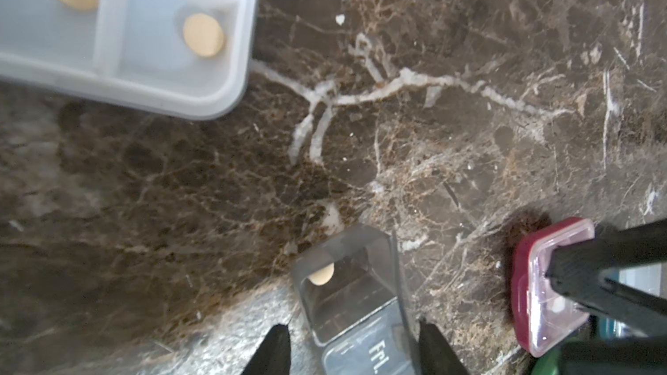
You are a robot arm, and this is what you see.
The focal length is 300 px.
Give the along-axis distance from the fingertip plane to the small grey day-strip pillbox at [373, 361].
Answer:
0.8 cm.
